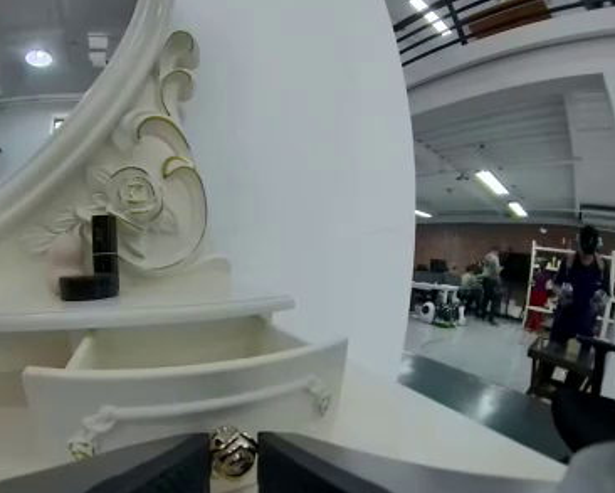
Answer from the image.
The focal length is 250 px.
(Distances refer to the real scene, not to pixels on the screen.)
So how far is the spot at pixel (183,350) from the spot at pixel (417,296)? Answer in a sentence. The direct distance between the spot at pixel (183,350) and the spot at pixel (417,296) works out to 603.9 centimetres.
So how far is the spot at pixel (226,339) from the spot at pixel (338,127)? Answer in a sentence. The direct distance between the spot at pixel (226,339) and the spot at pixel (338,127) works out to 46.1 centimetres.
So how far is the spot at pixel (422,387) from the spot at pixel (189,280)? Answer in a sentence. The direct distance between the spot at pixel (422,387) and the spot at pixel (189,280) works out to 253.9 centimetres.
Give me the range from the camera to the spot at pixel (417,296). Answer in a sentence. In camera coordinates, the spot at pixel (417,296) has a depth of 556.9 centimetres.
Say the depth of the spot at pixel (183,350). Answer in a sentence. Judging by eye, the spot at pixel (183,350) is 16.4 centimetres from the camera.
